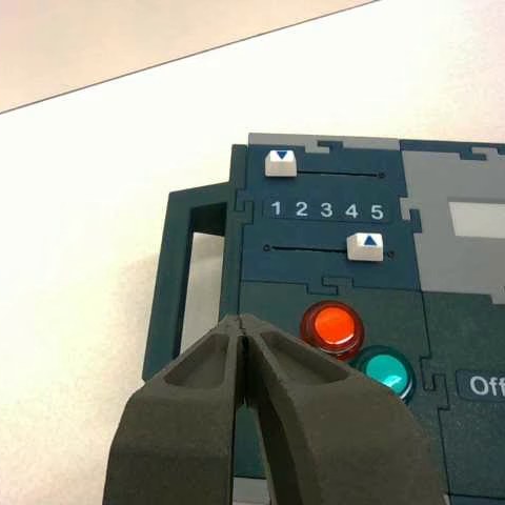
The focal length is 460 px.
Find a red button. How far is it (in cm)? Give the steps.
Location: (331, 327)
Edge pixels: (305, 312), (362, 342)
Size in the image = sqrt((362 - 305)^2 + (342 - 312)^2) = 64 px
Actual size ≈ 3.2 cm
Depth = focal length * actual size / size in the image = 460 * 3.2 / 64 = 23.0 cm
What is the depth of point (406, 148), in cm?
29.5
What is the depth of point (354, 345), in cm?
23.1
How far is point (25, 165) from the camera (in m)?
0.354
